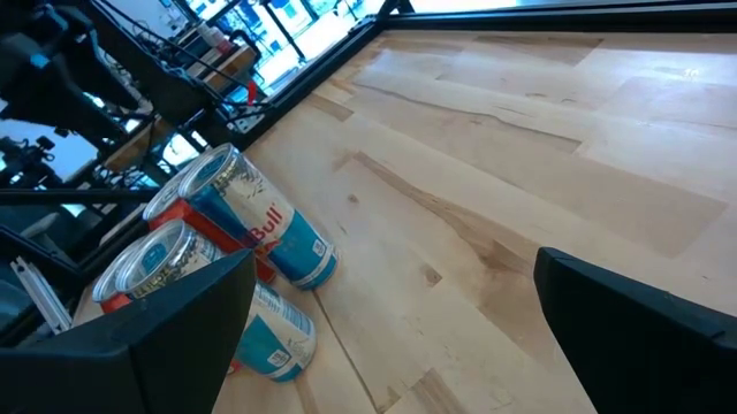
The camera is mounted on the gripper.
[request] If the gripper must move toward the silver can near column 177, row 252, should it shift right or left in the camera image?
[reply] Left.
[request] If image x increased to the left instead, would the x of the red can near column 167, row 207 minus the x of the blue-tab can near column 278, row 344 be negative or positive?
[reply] Positive.
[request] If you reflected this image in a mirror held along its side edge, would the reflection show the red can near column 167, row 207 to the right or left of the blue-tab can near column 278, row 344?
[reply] Right.
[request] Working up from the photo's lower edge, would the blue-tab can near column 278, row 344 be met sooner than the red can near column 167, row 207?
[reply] Yes.
